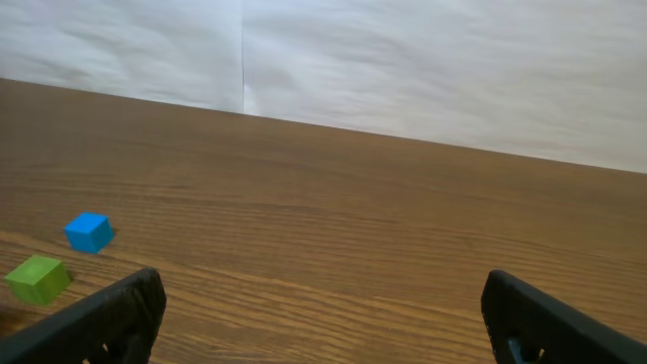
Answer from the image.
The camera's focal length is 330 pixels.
Prompt: For someone being photographed and looking back at this camera, is the green cube @ (37, 280) on their right or left?
Response: Right.

Prompt: Imagine wiping the image blank with a sideways stroke beginning at the right border. Does the green cube @ (37, 280) vanish ahead of the centre point?
Response: No.

